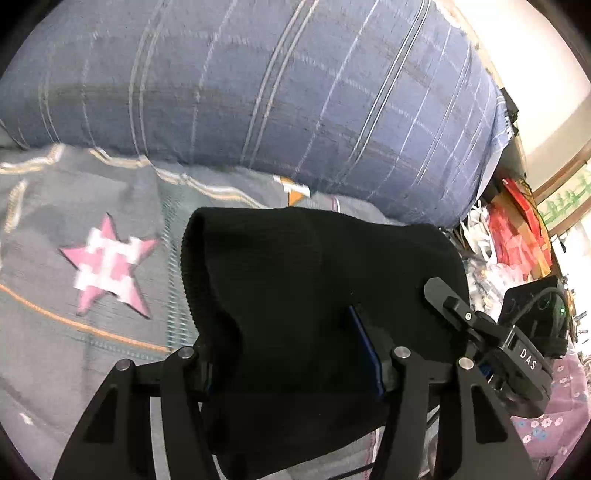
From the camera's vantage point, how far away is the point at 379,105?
0.27 meters

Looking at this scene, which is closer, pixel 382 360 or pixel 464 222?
pixel 382 360

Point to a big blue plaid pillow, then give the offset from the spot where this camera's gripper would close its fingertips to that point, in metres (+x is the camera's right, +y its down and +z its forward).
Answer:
[259,81], offset (-0.040, -0.227, 0.079)

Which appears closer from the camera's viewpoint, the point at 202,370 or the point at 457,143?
the point at 202,370

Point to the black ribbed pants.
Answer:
(296, 281)

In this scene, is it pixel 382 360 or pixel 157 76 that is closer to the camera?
pixel 382 360

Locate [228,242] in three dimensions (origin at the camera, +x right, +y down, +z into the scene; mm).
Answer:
(-33, -3, 111)

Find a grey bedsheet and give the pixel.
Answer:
(74, 351)

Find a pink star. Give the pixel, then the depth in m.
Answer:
[111, 266], 0.147 m

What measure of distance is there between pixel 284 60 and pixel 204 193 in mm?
185

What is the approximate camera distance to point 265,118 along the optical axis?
9.73 inches

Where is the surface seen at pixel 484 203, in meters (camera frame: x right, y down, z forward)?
(0.640, -0.151, 0.553)

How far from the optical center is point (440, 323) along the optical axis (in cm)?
12.9

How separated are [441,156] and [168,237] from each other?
1.580ft

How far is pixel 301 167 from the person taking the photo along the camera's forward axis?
0.32 m

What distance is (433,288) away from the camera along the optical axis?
0.13m

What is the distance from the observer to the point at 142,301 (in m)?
0.15

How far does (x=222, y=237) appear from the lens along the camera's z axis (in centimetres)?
11.0

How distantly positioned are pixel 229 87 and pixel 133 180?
0.15 meters

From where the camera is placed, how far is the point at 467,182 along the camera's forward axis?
17.40 inches

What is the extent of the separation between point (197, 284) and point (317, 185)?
291mm
